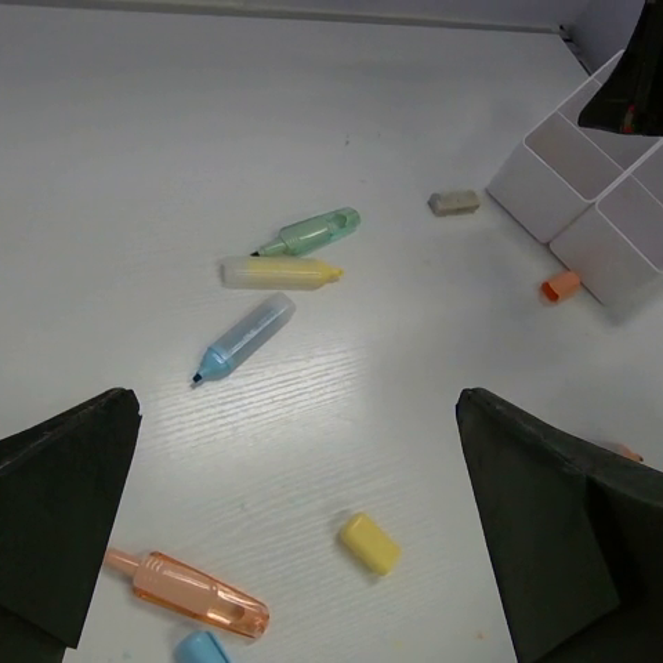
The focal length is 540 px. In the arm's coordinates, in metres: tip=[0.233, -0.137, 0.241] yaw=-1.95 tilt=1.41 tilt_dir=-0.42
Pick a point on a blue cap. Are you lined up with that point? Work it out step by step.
Blue cap: pixel (198, 642)
Where the gripper would land if lowered vertically: (204, 537)
Gap right in the image ~ 0.001 m
Gap up in the image ~ -0.060 m
Image right, in the arm's axes = (cos(yaw), sin(yaw)) = (cos(-1.95), sin(-1.95)) = (-0.370, -0.929)
Image up, in the arm's axes = (-sin(yaw), cos(yaw)) = (0.929, -0.370)
Move = gap right * image right + gap up * image up = 0.001 * (-0.370, -0.929) + (-0.060) * (0.929, -0.370) = (-0.056, 0.021) m
New position = tip + move = (0.233, -0.137) + (-0.056, 0.021) = (0.177, -0.116) m
Length of the move = sqrt((-0.056)**2 + 0.021**2) = 0.060 m
Lined up (within 0.02 m)? 0.060 >= 0.02, so no
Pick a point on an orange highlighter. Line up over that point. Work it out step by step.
Orange highlighter: pixel (165, 580)
Where the gripper would land if lowered vertically: (204, 537)
Gap right in the image ~ -0.022 m
Gap up in the image ~ -0.028 m
Image right, in the arm's axes = (cos(yaw), sin(yaw)) = (cos(-1.95), sin(-1.95)) = (-0.370, -0.929)
Image up, in the arm's axes = (-sin(yaw), cos(yaw)) = (0.929, -0.370)
Move = gap right * image right + gap up * image up = -0.022 * (-0.370, -0.929) + (-0.028) * (0.929, -0.370) = (-0.018, 0.031) m
New position = tip + move = (0.233, -0.137) + (-0.018, 0.031) = (0.215, -0.106) m
Length of the move = sqrt((-0.018)**2 + 0.031**2) = 0.036 m
Lined up already (within 0.02 m)? 0.036 >= 0.02, so no
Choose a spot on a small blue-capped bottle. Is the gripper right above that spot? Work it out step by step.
Small blue-capped bottle: pixel (272, 314)
Where the gripper would land if lowered vertically: (204, 537)
Gap right in the image ~ 0.036 m
Gap up in the image ~ 0.172 m
Image right, in the arm's axes = (cos(yaw), sin(yaw)) = (cos(-1.95), sin(-1.95)) = (-0.370, -0.929)
Image up, in the arm's axes = (-sin(yaw), cos(yaw)) = (0.929, -0.370)
Move = gap right * image right + gap up * image up = 0.036 * (-0.370, -0.929) + 0.172 * (0.929, -0.370) = (0.146, -0.097) m
New position = tip + move = (0.233, -0.137) + (0.146, -0.097) = (0.379, -0.234) m
Length of the move = sqrt(0.146**2 + (-0.097)**2) = 0.175 m
Lined up (within 0.02 m)? 0.175 >= 0.02, so no
